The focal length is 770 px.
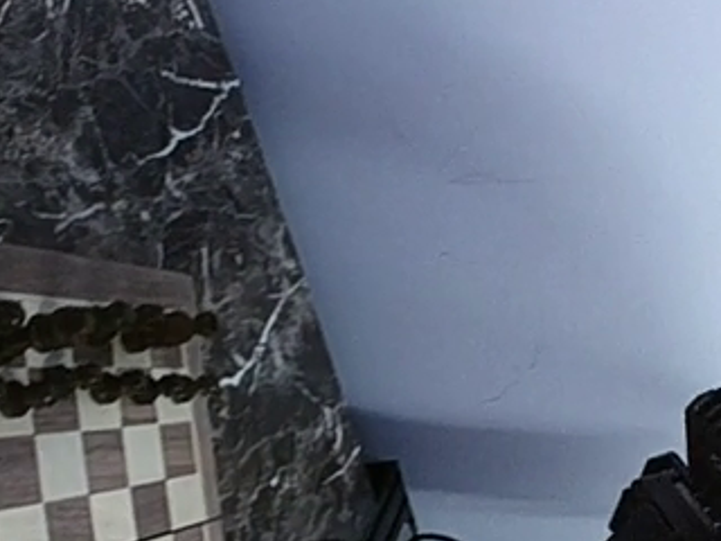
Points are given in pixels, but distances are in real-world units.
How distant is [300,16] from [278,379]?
12.54 inches

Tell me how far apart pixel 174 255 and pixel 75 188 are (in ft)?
0.311

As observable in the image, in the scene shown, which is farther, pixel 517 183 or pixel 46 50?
pixel 517 183

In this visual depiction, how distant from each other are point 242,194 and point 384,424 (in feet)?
1.024

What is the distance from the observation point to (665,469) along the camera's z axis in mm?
299

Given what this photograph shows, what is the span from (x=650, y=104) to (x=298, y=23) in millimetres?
310

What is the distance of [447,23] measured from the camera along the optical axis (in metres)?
0.637

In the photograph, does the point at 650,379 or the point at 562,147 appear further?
the point at 650,379

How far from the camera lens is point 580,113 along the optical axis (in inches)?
25.00

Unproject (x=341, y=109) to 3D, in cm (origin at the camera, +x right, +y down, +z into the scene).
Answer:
(-1.5, -14.3, 68.3)

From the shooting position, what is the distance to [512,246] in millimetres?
689

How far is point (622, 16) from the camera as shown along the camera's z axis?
59.9 cm

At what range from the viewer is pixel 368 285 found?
73.6cm

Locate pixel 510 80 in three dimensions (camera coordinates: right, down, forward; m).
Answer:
(0.130, -0.161, 0.640)

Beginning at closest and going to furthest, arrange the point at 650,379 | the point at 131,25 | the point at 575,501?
the point at 131,25 < the point at 650,379 < the point at 575,501

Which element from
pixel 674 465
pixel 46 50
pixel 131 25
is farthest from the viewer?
pixel 131 25

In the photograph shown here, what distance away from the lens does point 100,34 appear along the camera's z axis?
45.4cm

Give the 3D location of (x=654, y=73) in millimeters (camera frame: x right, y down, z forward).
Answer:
(249, -164, 607)

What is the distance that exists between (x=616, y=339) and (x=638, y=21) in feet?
0.920

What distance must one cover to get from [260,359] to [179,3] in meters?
0.277

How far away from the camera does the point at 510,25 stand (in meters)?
0.625

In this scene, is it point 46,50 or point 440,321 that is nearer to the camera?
point 46,50

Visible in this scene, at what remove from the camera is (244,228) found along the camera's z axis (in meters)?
0.581
